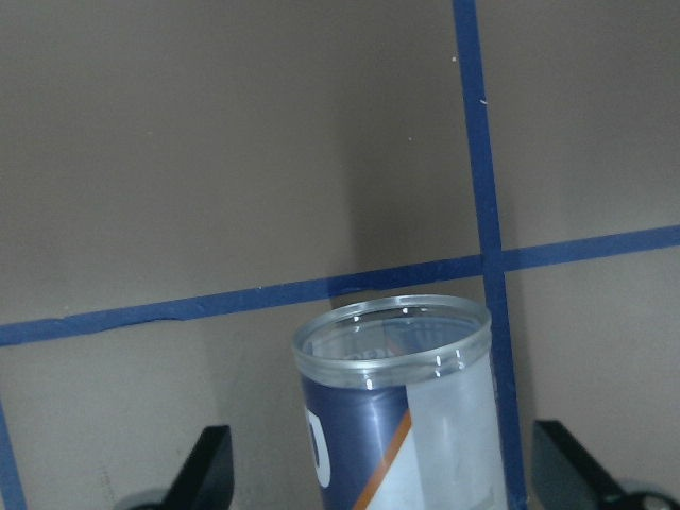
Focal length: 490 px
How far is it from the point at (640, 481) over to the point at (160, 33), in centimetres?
31.6 centimeters

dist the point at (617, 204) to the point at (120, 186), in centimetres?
22.7 centimeters

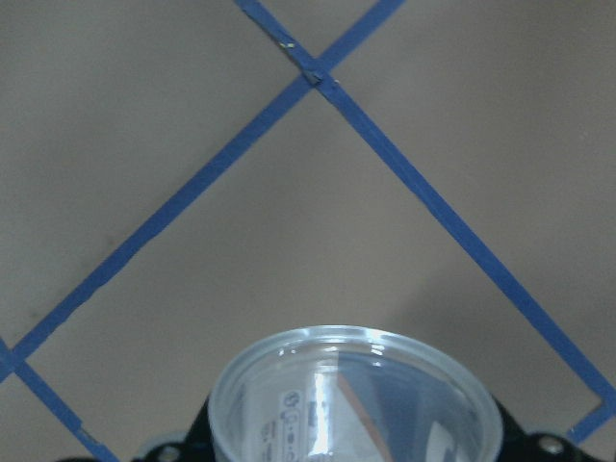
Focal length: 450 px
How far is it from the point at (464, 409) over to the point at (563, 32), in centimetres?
21.0 centimeters

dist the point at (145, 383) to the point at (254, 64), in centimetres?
19.0 centimeters

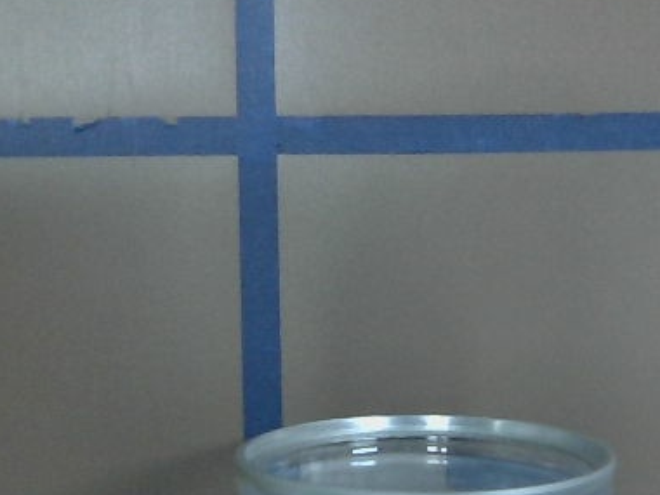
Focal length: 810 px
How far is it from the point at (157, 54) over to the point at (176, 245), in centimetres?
4.8 centimeters

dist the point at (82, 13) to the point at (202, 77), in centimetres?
3.4 centimeters

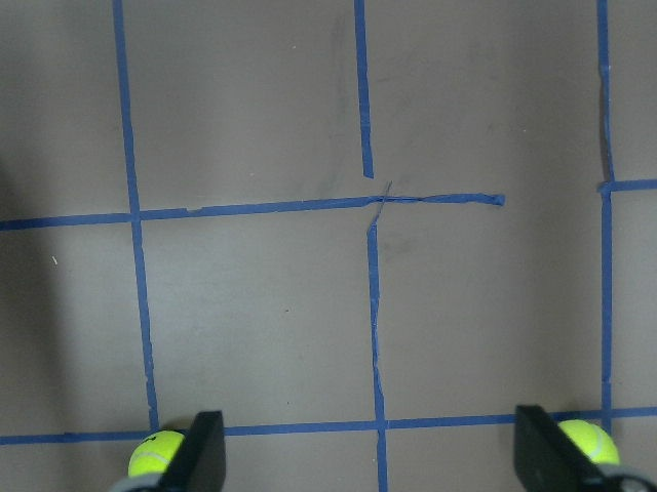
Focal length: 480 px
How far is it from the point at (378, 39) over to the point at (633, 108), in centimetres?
26.3 centimeters

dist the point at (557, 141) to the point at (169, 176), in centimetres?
39.5 centimeters

